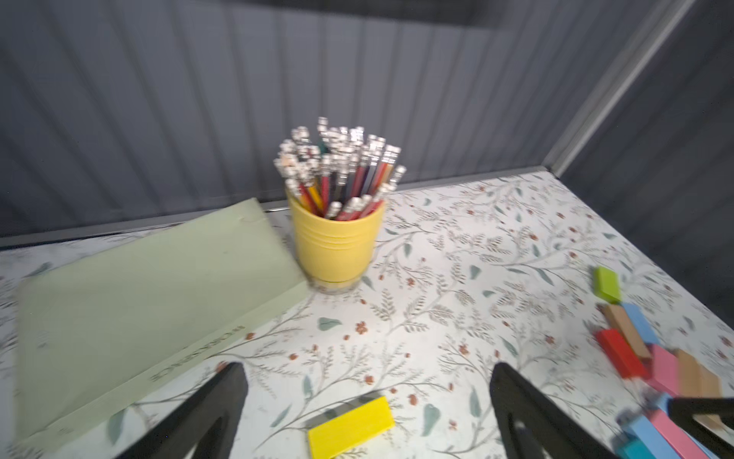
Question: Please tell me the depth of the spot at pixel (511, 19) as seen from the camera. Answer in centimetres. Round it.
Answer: 42 centimetres.

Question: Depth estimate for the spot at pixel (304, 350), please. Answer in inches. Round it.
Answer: 13 inches.

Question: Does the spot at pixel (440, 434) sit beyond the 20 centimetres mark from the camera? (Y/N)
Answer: Y.

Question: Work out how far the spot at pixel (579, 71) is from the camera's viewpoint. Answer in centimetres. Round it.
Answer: 54 centimetres.

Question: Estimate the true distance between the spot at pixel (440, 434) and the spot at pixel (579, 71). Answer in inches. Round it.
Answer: 27 inches.

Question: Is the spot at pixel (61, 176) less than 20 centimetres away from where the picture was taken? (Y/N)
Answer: N.

